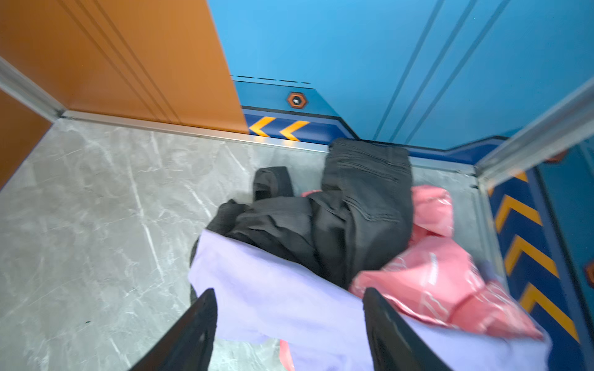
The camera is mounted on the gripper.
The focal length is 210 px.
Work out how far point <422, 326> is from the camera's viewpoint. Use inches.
8.3 inches
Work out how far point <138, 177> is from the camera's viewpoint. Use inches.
20.1 inches
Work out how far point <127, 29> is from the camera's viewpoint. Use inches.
14.8 inches
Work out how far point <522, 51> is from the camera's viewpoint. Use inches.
11.4 inches
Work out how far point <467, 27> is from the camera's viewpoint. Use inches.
11.0 inches
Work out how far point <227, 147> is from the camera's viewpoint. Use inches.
21.0 inches
